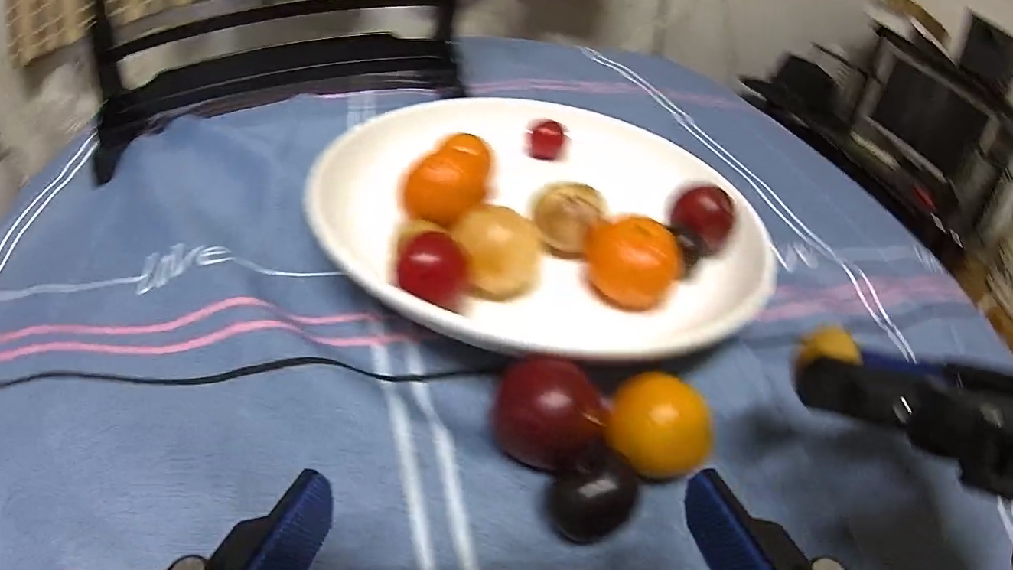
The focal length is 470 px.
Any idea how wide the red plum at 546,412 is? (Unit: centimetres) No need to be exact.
My estimate is 4 centimetres.
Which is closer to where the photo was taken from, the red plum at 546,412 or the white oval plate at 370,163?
The red plum is closer to the camera.
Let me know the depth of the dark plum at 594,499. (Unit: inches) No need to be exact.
It's roughly 5 inches from the lens.
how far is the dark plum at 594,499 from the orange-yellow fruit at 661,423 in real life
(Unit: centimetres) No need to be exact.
It's about 3 centimetres.
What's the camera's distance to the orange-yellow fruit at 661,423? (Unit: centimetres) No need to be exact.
The depth is 15 centimetres.
